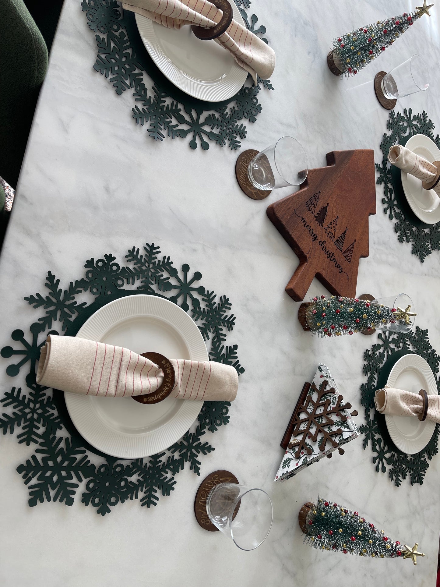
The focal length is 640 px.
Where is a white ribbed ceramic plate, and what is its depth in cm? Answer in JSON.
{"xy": [127, 413], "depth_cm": 101.5}
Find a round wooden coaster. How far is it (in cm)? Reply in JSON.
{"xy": [206, 492], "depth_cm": 110.2}
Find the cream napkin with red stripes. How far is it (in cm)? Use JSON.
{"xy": [128, 371], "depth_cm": 96.3}
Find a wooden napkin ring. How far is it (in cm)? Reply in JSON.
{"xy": [165, 383], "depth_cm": 98.3}
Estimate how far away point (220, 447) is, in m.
1.14
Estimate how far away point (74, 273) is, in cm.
100.4
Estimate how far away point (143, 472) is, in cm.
104.4
